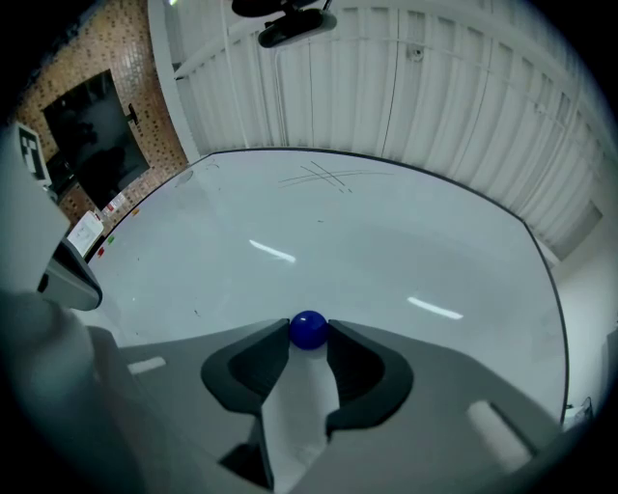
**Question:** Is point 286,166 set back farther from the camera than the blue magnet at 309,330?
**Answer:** yes

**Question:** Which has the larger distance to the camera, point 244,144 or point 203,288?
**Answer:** point 244,144

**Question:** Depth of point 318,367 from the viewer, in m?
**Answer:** 0.099

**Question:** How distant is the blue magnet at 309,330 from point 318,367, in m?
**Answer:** 0.038

